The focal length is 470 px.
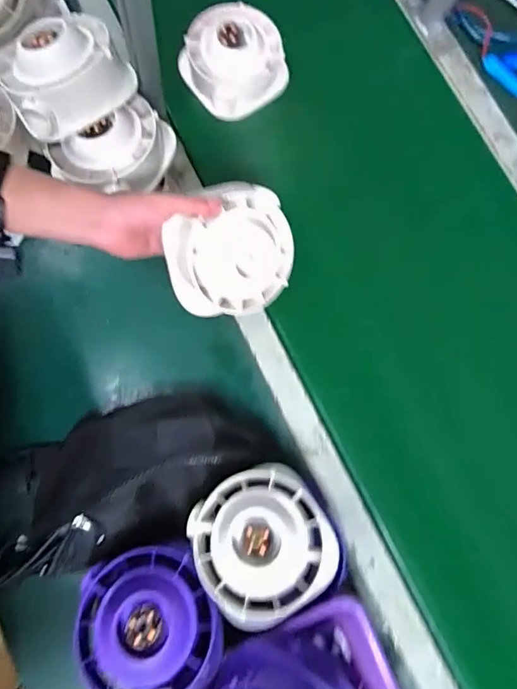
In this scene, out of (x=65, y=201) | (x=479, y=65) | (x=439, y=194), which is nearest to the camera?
(x=65, y=201)

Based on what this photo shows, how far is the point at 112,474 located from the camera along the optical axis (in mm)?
505

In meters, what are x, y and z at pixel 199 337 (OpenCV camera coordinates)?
(-0.082, -0.015, 0.610)

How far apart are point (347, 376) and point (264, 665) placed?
0.511 meters

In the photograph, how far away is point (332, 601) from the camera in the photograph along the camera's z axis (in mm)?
510

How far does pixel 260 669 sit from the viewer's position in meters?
0.436

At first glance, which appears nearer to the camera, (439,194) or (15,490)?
(15,490)

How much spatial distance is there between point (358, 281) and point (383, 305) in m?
0.063

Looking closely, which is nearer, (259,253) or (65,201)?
(65,201)

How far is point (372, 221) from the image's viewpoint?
840 mm

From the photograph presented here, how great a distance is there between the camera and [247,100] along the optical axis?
0.621 metres

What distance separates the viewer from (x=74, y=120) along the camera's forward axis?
47.7cm

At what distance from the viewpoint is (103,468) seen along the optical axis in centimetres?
51.0

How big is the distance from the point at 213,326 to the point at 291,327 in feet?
1.045

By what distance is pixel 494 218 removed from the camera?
0.765 m

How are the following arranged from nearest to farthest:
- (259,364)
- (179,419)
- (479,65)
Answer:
1. (179,419)
2. (259,364)
3. (479,65)

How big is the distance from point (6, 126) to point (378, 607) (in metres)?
0.707

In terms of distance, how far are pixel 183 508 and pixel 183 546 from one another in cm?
4.1

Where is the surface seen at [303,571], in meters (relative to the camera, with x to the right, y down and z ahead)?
(0.040, 0.216, 0.473)

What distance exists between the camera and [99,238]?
0.440m

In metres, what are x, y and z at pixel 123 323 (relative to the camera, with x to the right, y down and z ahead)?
(-0.188, -0.034, 0.621)

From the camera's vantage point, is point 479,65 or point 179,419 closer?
point 179,419

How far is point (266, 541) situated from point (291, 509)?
45 millimetres
